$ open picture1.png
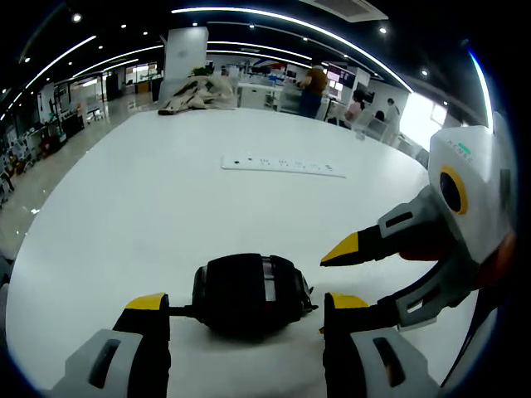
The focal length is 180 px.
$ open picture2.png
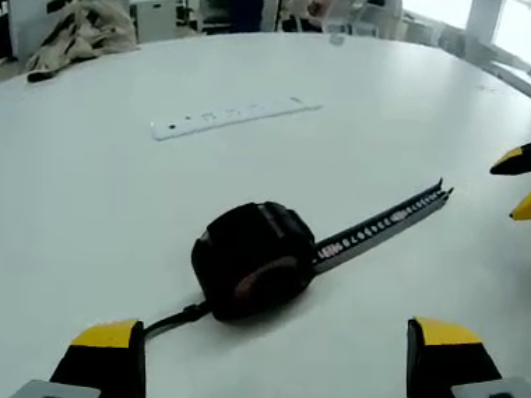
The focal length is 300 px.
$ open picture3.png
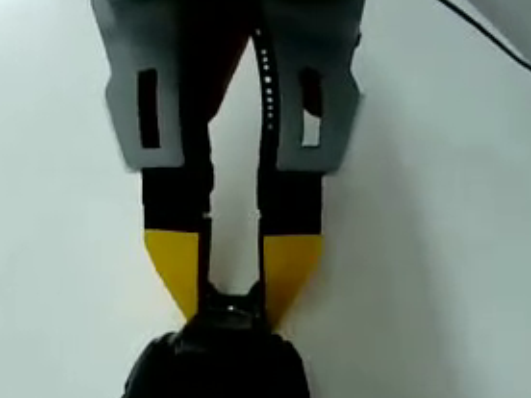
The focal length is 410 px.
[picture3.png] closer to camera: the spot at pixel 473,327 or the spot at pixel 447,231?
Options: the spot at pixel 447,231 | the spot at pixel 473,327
the spot at pixel 473,327
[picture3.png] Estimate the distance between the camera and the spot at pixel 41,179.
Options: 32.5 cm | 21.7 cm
21.7 cm
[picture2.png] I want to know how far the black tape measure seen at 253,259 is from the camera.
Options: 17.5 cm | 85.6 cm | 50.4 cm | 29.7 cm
17.5 cm
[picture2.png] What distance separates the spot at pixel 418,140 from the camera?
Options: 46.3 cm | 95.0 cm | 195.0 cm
46.3 cm
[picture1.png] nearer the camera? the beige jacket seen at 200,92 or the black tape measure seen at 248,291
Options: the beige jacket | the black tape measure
the black tape measure
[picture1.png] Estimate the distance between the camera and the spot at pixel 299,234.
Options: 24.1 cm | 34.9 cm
24.1 cm
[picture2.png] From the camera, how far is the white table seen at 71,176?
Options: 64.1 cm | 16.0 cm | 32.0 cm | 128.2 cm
32.0 cm
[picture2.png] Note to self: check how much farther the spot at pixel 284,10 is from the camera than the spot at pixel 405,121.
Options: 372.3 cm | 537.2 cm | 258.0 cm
258.0 cm
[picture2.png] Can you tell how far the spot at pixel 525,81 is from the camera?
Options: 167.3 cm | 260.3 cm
167.3 cm
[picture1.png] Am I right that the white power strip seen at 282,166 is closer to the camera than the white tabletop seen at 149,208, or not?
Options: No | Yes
No
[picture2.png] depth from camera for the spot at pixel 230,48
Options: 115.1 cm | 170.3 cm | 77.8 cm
77.8 cm
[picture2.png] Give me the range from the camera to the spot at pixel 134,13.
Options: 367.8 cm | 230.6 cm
230.6 cm
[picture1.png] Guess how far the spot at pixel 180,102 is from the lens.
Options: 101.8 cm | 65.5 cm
65.5 cm
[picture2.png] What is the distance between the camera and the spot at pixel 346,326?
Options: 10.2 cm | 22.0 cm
22.0 cm
